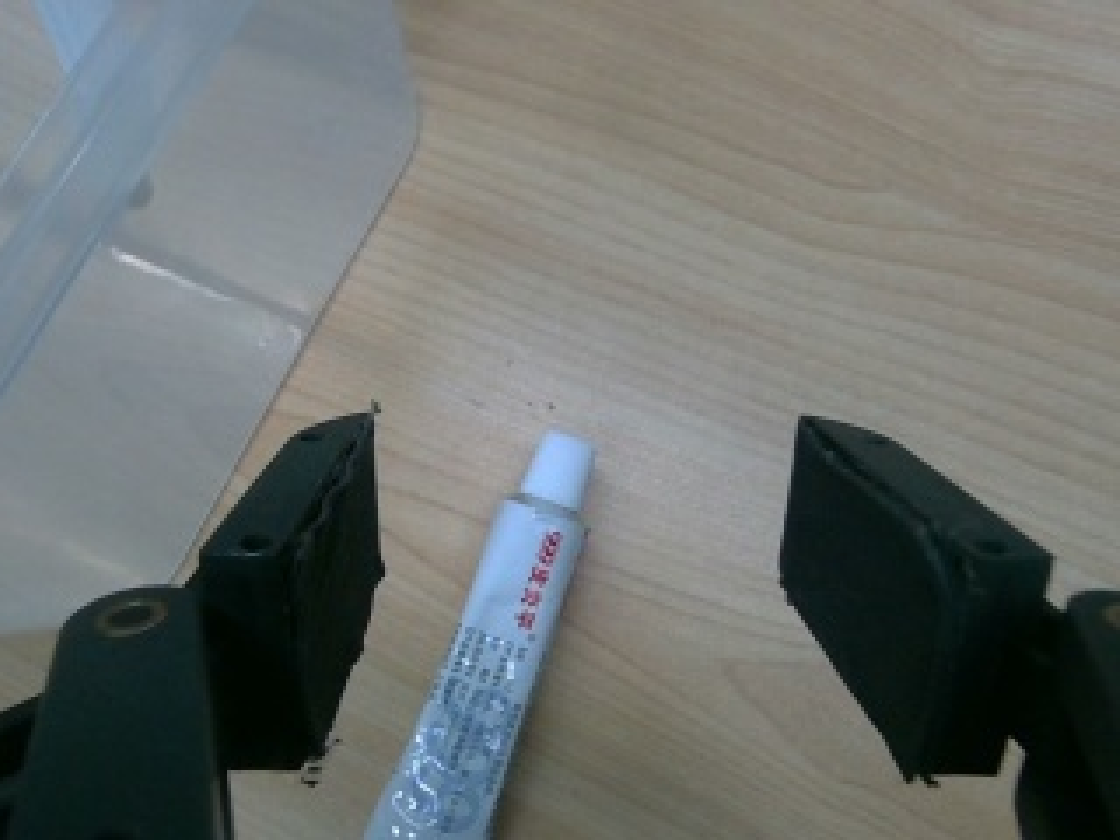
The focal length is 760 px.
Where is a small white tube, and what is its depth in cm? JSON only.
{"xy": [439, 803], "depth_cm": 15.7}
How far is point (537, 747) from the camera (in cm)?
17.6
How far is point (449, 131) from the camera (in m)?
0.215
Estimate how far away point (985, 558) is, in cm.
6.8
